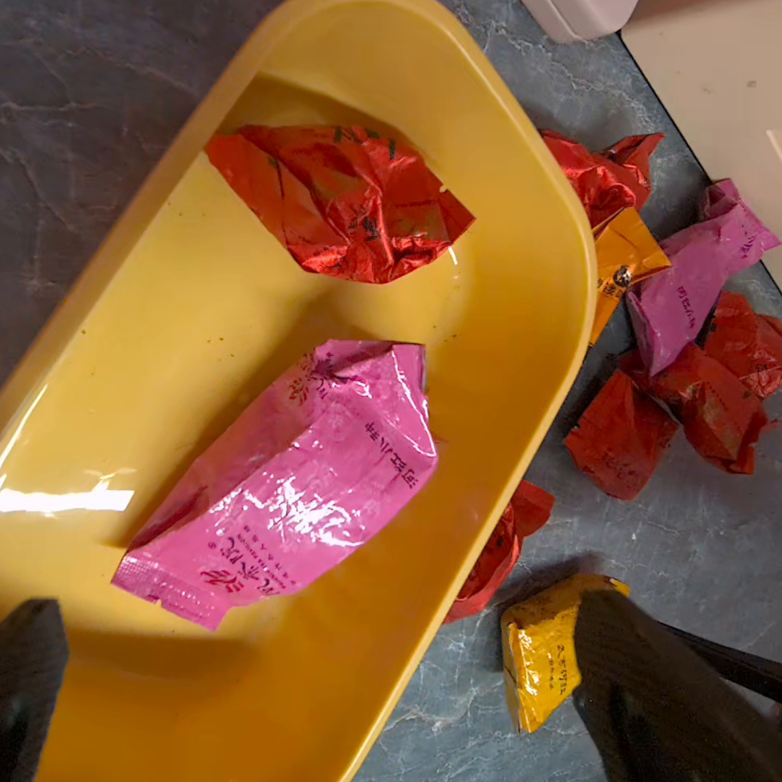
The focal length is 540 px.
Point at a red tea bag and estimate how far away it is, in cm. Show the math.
Position in the image: (528, 510)
Opposite edges: (469, 616), (541, 489)
Span in pixels = sqrt((541 - 469)^2 + (616 - 489)^2) = 146 px
Actual span ≈ 6.6 cm
Depth = focal length * actual span / span in pixels = 540 * 6.6 / 146 = 24.4 cm
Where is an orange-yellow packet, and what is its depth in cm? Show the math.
Position in the image: (538, 624)
Opposite edges: (508, 707), (583, 573)
Span in pixels = sqrt((583 - 508)^2 + (707 - 573)^2) = 154 px
Actual span ≈ 8.7 cm
Depth = focal length * actual span / span in pixels = 540 * 8.7 / 154 = 30.5 cm
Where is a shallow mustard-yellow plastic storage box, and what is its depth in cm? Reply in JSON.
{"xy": [244, 711], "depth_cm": 21.2}
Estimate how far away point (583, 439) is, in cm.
30.4
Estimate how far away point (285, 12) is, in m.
0.13
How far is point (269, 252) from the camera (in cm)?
20.6
